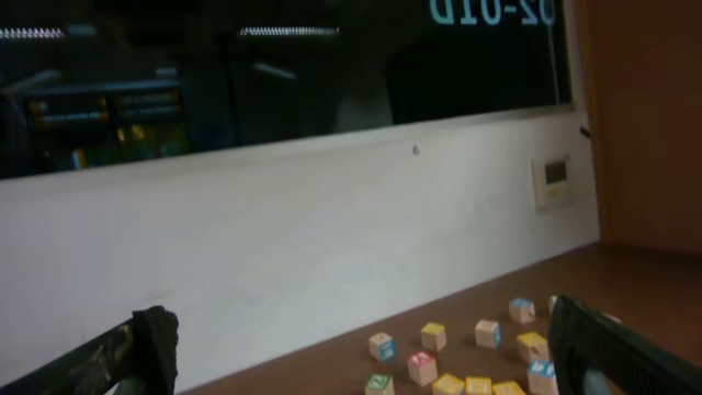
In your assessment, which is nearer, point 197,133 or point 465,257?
point 197,133

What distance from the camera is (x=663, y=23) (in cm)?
84.9

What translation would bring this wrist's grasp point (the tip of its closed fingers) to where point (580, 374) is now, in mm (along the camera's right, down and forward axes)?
(53, 7, -15)

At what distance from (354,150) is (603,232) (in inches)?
31.87

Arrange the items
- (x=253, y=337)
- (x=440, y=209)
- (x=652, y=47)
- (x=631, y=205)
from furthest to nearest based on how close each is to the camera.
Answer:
(x=631, y=205) → (x=652, y=47) → (x=440, y=209) → (x=253, y=337)

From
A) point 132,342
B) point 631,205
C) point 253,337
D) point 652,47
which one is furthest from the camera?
point 631,205

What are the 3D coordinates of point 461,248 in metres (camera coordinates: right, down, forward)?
(0.252, 0.116, 0.819)

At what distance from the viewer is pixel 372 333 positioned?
2.262 feet

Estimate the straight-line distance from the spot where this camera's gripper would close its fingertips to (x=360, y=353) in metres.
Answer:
0.583

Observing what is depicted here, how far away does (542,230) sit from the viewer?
0.928 m

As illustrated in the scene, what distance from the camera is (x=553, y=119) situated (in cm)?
93.5

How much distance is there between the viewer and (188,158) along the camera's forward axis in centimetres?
59.9

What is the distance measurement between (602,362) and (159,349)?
0.098m

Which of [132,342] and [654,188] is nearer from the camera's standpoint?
[132,342]

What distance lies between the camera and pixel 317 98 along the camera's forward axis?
74.7cm

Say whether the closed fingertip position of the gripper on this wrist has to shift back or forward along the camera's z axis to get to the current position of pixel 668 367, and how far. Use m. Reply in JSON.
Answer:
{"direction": "back", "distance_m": 0.034}

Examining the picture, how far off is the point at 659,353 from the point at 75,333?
2.240 feet

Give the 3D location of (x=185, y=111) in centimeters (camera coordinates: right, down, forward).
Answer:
(-30.1, -15.8, 64.5)

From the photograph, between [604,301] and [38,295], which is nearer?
[38,295]

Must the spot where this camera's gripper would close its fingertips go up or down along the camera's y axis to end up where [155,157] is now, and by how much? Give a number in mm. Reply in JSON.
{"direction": "up", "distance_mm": 105}

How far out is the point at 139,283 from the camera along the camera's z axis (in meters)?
0.560

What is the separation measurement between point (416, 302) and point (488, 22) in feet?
2.447

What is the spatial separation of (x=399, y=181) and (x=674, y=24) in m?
0.764

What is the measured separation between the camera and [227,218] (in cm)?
61.0

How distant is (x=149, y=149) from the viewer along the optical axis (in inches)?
24.39

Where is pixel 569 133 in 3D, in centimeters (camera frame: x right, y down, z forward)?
(59.5, -17.6, 96.3)

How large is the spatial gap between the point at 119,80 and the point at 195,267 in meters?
0.345
